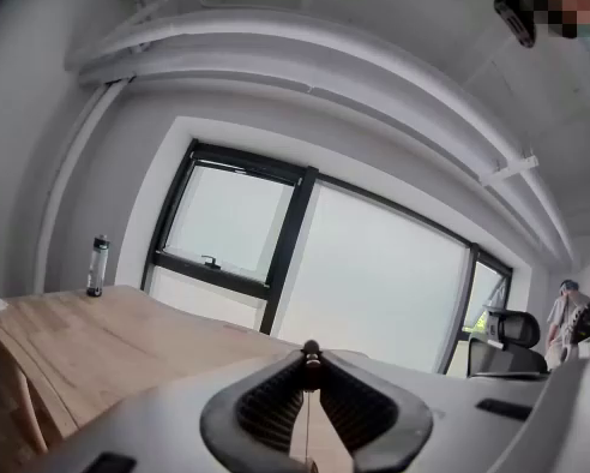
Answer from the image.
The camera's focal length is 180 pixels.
[INFO] which nearer point (x=378, y=111) or point (x=242, y=181): point (x=378, y=111)
[INFO] est. distance point (x=457, y=301) to point (x=435, y=157) (m): 1.3
[INFO] point (x=435, y=157) depth (m): 1.0
[INFO] depth at point (x=457, y=301) (m): 1.3
[INFO] point (x=410, y=195) depth estimate (m): 1.1
[INFO] point (x=330, y=262) camera range (m): 1.3
